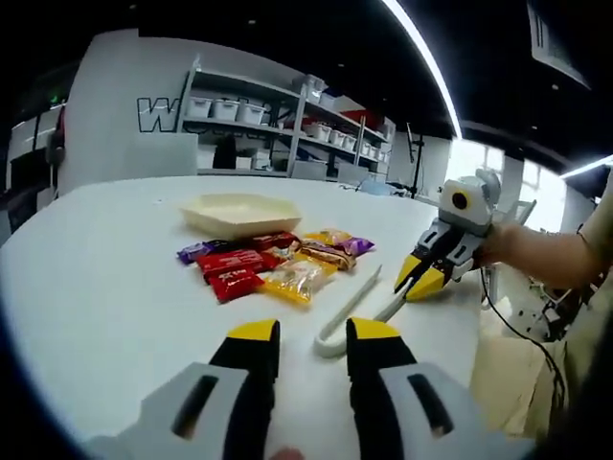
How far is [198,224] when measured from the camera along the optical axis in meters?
0.26

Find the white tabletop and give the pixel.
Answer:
[105, 278]

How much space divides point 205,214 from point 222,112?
6.663ft

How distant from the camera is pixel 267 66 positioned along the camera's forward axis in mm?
2253

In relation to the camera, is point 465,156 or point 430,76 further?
point 465,156

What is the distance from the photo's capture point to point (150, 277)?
147mm

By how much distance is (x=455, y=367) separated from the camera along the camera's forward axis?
98mm

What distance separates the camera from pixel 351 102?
3500 millimetres

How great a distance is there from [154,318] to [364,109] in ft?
15.40

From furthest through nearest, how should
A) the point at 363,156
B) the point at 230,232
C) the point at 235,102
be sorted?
the point at 363,156
the point at 235,102
the point at 230,232

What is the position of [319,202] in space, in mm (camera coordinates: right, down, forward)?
(29, -88, 633)

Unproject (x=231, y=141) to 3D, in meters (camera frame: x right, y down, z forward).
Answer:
(-0.995, -1.125, 2.235)

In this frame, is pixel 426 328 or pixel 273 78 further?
pixel 273 78

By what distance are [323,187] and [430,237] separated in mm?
939

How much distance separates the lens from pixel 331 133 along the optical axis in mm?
2881

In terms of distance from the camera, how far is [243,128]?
81.64 inches

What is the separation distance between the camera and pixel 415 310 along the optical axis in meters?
0.17

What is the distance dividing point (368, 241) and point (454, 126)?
199.18 inches
